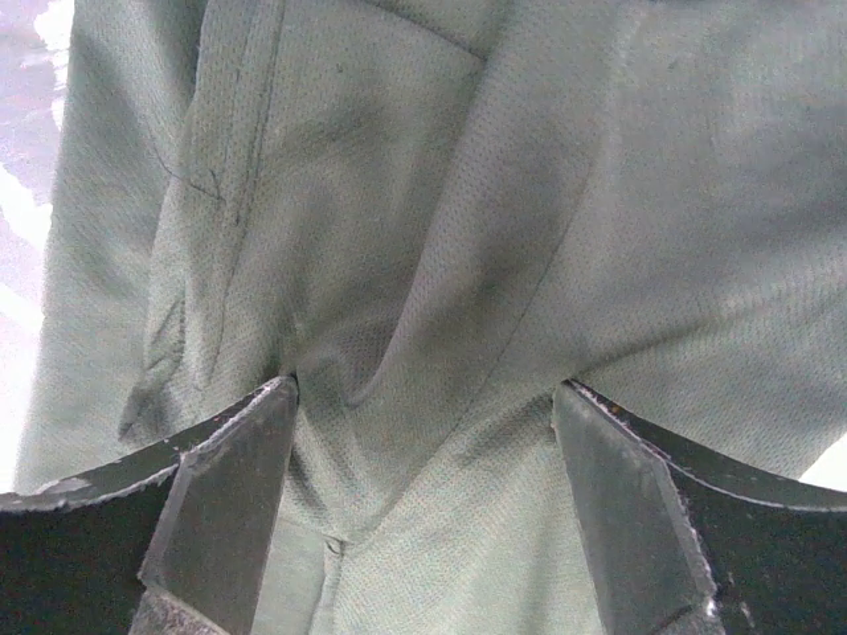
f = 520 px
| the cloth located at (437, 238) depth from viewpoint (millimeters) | 133 |
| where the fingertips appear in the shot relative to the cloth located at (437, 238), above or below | below |
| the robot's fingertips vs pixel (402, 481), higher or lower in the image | higher |
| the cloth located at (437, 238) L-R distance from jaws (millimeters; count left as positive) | -4 |
